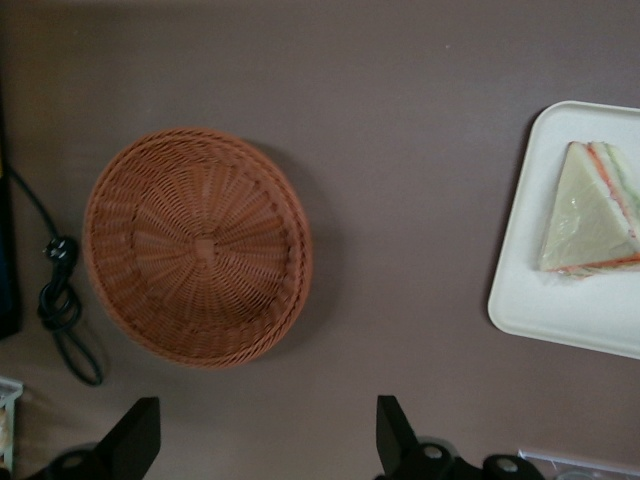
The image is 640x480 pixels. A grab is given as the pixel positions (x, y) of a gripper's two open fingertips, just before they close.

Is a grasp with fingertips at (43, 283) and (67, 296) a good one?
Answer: Yes

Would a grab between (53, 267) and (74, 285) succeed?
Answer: Yes

